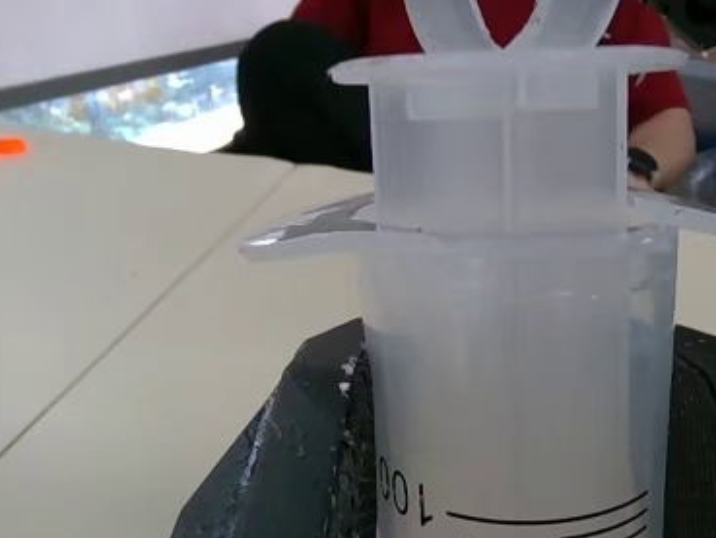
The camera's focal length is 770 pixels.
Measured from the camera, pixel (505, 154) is 0.074 meters away.
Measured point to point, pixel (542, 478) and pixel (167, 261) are 0.420 meters apart.
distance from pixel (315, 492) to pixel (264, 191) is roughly 0.529 meters
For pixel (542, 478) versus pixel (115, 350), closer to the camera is pixel (542, 478).
